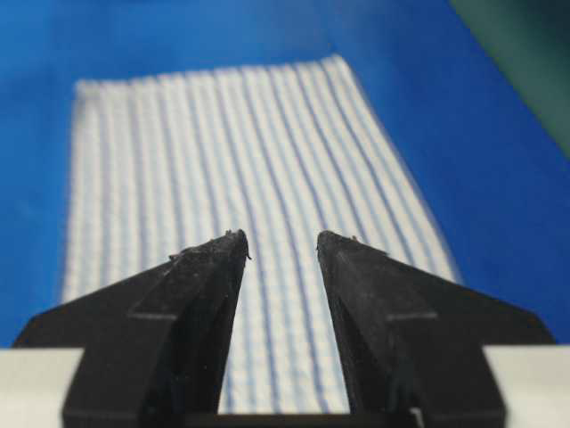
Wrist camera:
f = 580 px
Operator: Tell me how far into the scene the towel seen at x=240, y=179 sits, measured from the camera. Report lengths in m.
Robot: ~0.430 meters
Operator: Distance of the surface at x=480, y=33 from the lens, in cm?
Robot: ~54.1 centimeters
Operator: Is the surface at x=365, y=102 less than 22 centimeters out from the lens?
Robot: nope
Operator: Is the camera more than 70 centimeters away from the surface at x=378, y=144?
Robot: nope
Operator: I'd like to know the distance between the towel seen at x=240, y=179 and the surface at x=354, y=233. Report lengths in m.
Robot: ~0.094 meters
